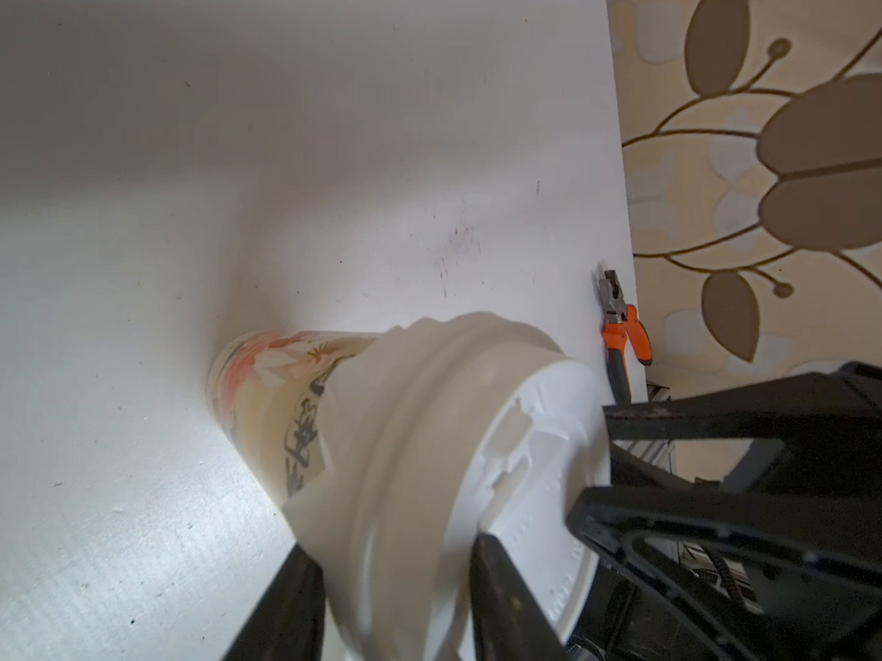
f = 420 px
Q1. What is the lateral distance, with direction, from the gripper tips to the pale skirt seen at <319, 531>?
A1. 1.7 cm to the left

Q2. How far the fingers are from the lid seen at <447, 440>?
A2. 3.1 cm

Q3. Determine, in the wrist camera frame, whether the TCP must shift up or down to point straight at the pale skirt seen at <319, 531>.
A3. up

